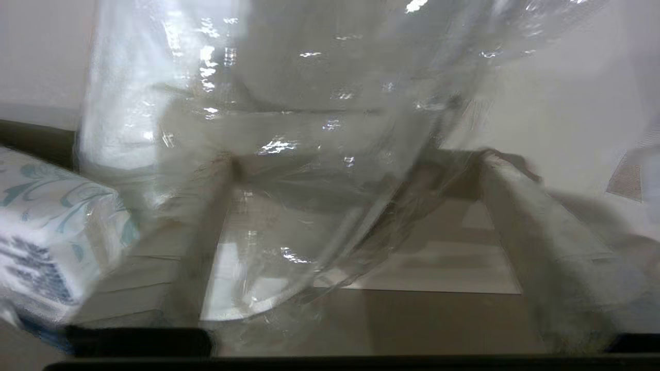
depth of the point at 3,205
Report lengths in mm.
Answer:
112 millimetres
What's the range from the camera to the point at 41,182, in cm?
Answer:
12.0 centimetres
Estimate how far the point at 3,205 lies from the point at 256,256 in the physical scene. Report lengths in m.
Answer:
0.089 metres
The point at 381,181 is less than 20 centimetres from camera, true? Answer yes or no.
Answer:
yes
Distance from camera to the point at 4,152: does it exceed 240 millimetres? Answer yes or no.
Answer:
no
